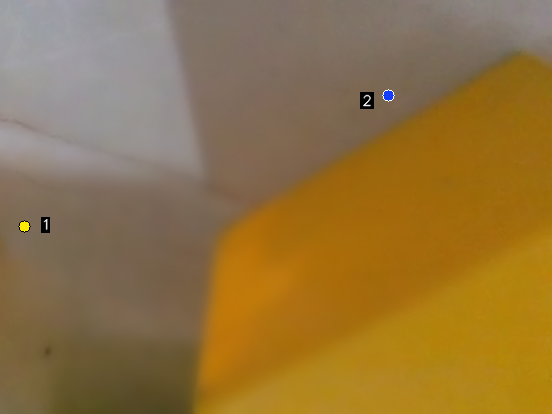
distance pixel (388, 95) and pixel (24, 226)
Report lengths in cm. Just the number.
4.4
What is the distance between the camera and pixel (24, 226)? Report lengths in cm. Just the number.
7.7
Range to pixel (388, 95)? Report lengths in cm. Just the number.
7.2
